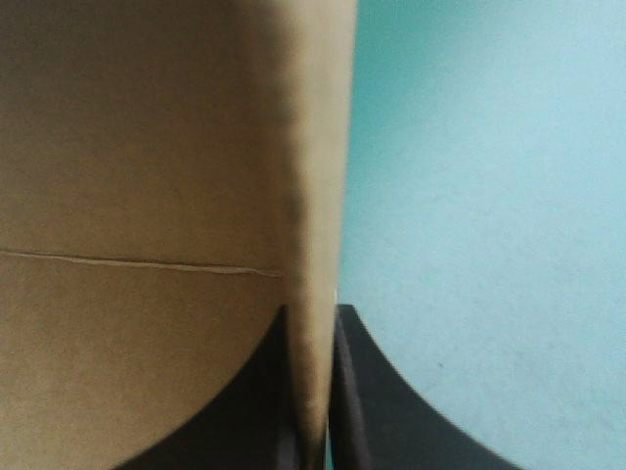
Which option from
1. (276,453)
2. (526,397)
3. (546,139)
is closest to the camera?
(276,453)

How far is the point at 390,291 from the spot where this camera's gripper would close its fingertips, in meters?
0.102

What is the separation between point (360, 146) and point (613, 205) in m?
0.123

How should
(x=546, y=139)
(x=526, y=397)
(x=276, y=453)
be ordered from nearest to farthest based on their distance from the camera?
(x=276, y=453) < (x=526, y=397) < (x=546, y=139)

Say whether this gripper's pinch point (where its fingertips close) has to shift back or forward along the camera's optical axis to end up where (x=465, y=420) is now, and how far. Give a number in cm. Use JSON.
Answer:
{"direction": "forward", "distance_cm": 7.6}

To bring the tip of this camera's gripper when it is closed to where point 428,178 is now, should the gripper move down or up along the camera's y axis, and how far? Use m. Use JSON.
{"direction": "up", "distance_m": 0.049}

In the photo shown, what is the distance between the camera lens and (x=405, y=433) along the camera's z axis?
68 mm

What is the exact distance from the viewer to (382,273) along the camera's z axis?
0.222 m

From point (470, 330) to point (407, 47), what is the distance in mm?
158

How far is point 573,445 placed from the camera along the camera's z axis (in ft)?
0.634

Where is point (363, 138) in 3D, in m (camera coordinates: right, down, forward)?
(0.027, -0.038, 0.251)

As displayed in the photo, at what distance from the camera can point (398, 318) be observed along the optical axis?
8.43 inches

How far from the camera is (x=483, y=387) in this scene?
0.202m

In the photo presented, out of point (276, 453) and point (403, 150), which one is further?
point (403, 150)

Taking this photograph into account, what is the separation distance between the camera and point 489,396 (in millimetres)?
201

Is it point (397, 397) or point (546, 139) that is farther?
point (546, 139)

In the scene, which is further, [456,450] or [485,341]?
[485,341]

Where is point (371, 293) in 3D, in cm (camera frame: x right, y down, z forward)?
(2.7, 3.7, 21.9)

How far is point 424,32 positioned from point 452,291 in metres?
0.150

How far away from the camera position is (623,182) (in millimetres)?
235

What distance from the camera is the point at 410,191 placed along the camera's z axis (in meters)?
0.237

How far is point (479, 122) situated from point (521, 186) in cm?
4.0

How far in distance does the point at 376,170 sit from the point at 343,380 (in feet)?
0.548

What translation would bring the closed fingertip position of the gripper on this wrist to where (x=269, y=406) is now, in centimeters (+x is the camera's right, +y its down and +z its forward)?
(-0.8, -0.2, -4.7)

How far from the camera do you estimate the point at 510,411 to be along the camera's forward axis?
19.9 centimetres

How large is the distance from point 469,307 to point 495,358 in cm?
2.3

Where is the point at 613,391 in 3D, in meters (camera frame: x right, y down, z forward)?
(0.124, 0.073, 0.200)
